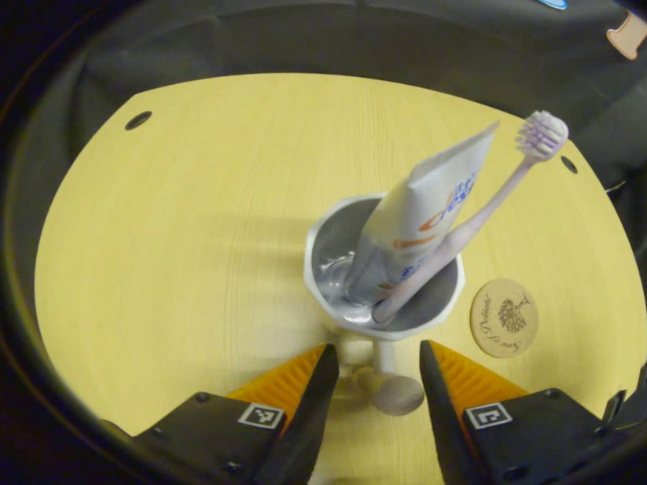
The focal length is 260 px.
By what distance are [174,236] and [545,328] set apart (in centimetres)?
45.6

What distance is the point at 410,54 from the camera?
330 mm

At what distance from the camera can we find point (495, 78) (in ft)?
1.09

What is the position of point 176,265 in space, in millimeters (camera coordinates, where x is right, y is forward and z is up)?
(-154, 228, -27)

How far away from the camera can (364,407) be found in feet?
0.59

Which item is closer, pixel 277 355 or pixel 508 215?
pixel 277 355

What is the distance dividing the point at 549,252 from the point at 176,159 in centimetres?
55.0

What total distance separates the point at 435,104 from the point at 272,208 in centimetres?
38.5

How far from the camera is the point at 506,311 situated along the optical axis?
0.700 ft

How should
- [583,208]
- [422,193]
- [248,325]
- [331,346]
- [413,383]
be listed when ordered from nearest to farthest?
1. [422,193]
2. [413,383]
3. [331,346]
4. [248,325]
5. [583,208]

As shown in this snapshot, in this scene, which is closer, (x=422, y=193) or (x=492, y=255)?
(x=422, y=193)

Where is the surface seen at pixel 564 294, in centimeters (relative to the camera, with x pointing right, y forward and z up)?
(33.0, 22.4, -9.1)

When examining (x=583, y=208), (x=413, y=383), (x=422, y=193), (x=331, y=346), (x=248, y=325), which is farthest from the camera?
(x=583, y=208)

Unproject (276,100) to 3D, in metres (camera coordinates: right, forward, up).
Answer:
(-0.092, 0.349, 0.259)

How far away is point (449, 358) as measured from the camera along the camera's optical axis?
11.2 cm

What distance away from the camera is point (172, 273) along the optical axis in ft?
0.74

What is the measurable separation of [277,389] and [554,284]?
35.9cm

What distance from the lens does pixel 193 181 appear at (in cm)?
27.2

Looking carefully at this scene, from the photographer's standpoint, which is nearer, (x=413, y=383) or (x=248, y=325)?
(x=413, y=383)

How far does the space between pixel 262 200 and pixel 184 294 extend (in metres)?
0.14

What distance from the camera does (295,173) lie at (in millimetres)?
282

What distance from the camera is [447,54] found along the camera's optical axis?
1.010ft
